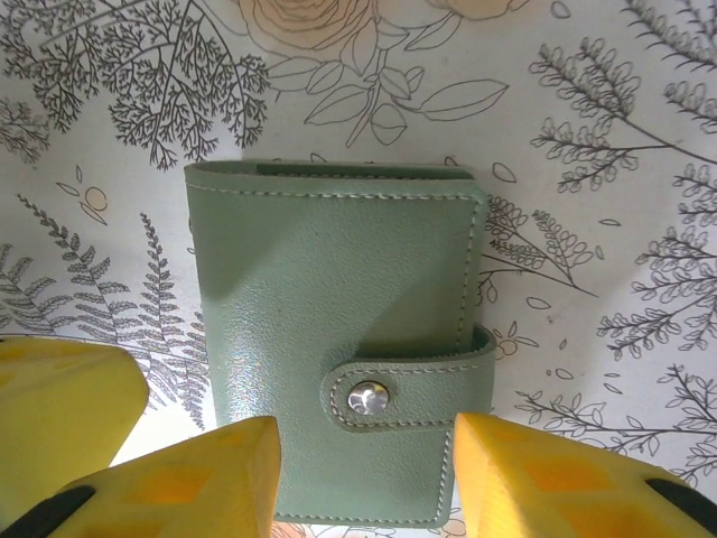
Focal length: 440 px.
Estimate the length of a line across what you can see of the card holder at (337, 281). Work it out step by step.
True size ≈ 7.6 cm
Edges: (206, 347), (493, 340)
Size in the image = √((493 - 206)² + (347 - 340)²) = 287 px
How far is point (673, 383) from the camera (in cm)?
12.0
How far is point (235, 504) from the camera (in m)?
0.065
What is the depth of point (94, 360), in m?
0.099
